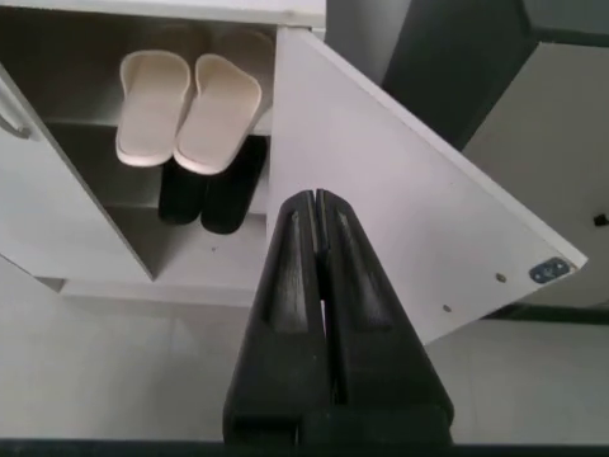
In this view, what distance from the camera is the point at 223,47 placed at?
52.9 centimetres

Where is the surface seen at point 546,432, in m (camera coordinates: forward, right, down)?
(1.074, 0.610, 0.517)

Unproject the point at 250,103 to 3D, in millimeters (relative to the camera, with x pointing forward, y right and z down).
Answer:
(499, -66, -151)

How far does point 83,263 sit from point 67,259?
0.034 meters

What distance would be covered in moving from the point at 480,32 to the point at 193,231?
761 millimetres

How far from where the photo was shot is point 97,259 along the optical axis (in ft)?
2.684

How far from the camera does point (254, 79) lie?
500 millimetres

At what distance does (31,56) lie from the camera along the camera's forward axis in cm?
52.9

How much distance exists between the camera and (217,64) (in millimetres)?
492

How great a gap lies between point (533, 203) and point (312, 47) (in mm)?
412

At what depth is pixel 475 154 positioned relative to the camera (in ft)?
1.584

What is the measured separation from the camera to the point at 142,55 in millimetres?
499

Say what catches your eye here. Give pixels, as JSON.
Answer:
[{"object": "black slippers", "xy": [212, 189]}]

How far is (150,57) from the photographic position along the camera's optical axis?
50.3 centimetres
